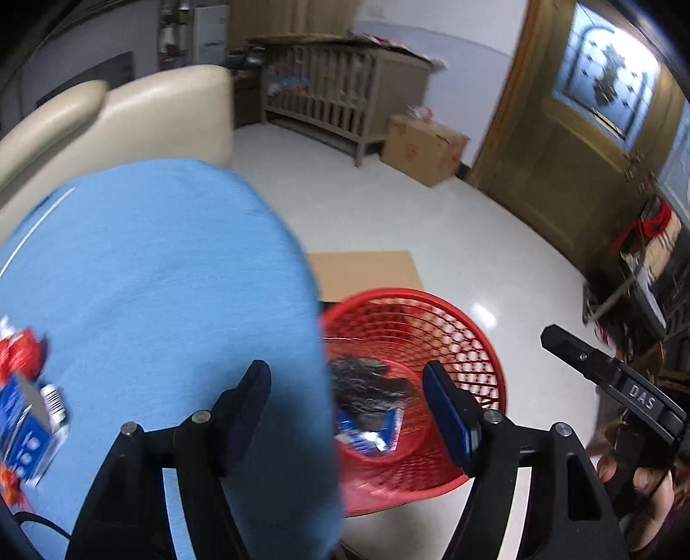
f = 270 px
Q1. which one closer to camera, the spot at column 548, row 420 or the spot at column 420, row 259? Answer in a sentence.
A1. Weighing the spot at column 548, row 420 against the spot at column 420, row 259 for camera distance, the nearer is the spot at column 548, row 420.

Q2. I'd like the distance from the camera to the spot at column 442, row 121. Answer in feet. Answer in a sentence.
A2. The spot at column 442, row 121 is at a depth of 5 ft.

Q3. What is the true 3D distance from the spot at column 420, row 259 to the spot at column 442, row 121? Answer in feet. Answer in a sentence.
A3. As the crow flies, the spot at column 420, row 259 to the spot at column 442, row 121 is 4 ft.

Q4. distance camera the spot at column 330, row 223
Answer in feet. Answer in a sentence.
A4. From the look of it, the spot at column 330, row 223 is 4 ft from the camera.

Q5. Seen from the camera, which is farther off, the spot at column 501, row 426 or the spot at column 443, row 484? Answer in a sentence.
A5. Looking at the spot at column 501, row 426 and the spot at column 443, row 484, the one further back is the spot at column 443, row 484.

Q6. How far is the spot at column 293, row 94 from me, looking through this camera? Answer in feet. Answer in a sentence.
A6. From the viewpoint of this photo, the spot at column 293, row 94 is 5 ft away.

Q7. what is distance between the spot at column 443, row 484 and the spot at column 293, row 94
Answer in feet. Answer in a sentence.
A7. A string stretched from the spot at column 443, row 484 to the spot at column 293, row 94 would measure 8 ft.

